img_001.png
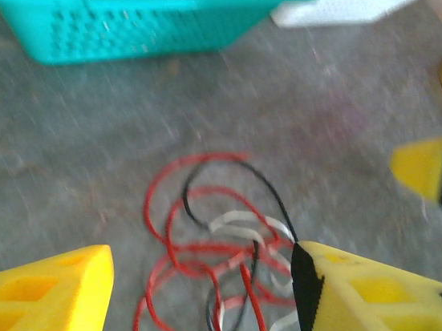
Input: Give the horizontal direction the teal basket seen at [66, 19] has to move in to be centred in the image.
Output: right
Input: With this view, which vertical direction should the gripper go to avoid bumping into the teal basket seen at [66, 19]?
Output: down
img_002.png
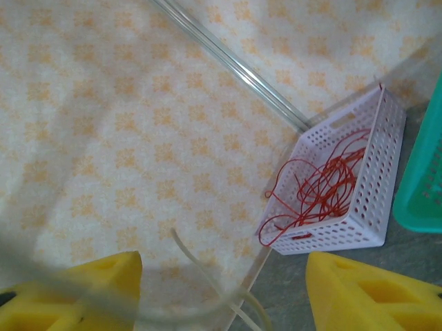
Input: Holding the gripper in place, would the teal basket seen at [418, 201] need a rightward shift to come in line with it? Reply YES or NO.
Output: NO.
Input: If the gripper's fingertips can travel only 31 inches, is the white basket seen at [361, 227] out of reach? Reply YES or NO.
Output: NO.
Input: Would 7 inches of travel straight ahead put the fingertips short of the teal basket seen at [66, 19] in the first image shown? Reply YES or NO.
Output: NO.
